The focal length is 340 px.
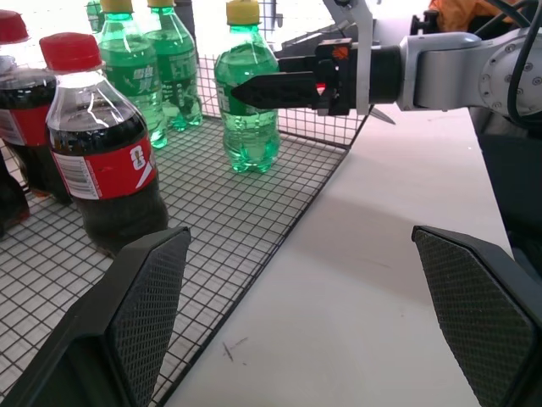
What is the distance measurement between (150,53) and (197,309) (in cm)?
26.2

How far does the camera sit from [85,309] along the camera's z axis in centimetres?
6.1

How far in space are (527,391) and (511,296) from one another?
1.7 centimetres

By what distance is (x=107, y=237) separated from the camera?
0.241 m

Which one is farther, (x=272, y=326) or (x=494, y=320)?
(x=272, y=326)

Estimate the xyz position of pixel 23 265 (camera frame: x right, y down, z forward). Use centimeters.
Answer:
(-19.4, 4.8, 25.9)

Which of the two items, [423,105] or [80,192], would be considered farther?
[423,105]

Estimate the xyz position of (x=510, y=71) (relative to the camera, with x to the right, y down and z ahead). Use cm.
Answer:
(16.5, -9.2, 22.8)

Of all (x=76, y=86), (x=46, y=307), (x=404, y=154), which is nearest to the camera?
(x=76, y=86)

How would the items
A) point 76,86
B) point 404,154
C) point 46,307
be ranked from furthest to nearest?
point 404,154, point 46,307, point 76,86

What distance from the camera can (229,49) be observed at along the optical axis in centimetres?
29.2

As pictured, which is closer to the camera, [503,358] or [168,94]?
[503,358]

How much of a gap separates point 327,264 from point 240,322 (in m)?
0.081

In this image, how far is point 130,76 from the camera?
335 millimetres

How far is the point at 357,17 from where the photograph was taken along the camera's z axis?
0.843 feet

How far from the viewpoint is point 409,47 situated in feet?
0.835

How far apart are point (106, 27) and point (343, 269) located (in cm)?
31.7

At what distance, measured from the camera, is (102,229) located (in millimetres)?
237

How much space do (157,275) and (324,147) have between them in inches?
14.05

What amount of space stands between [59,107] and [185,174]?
6.65 inches

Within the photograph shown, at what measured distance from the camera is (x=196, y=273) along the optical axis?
0.837 ft

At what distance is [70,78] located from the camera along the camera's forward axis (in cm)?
19.3

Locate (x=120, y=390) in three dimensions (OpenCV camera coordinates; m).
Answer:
(-0.028, 0.035, 0.061)
